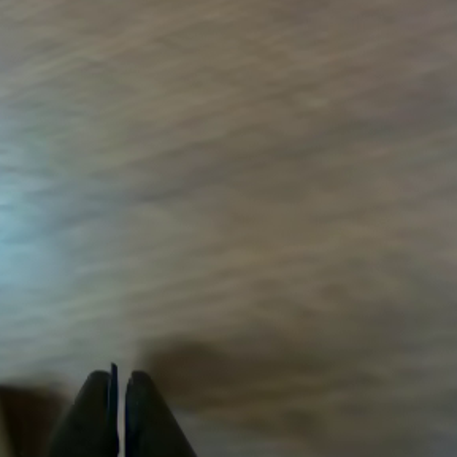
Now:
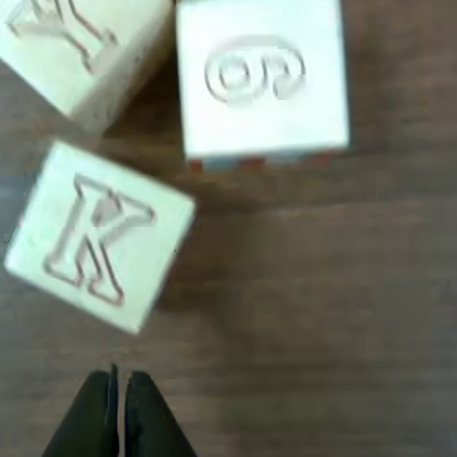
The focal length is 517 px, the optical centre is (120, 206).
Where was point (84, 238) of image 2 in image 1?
out of view
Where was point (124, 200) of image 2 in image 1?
out of view
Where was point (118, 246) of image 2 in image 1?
out of view
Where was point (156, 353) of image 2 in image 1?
out of view
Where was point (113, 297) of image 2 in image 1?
out of view
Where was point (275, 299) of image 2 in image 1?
out of view
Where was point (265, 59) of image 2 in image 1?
out of view
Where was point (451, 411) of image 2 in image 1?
out of view
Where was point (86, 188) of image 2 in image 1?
out of view
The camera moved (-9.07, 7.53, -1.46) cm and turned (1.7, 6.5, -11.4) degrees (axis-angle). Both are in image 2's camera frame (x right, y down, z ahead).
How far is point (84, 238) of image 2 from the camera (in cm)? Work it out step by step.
In image 1: out of view, so can't triangulate
Depth by eye ≈ 9.9 cm
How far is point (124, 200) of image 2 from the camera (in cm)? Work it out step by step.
In image 1: out of view, so can't triangulate
Depth by eye ≈ 9.8 cm
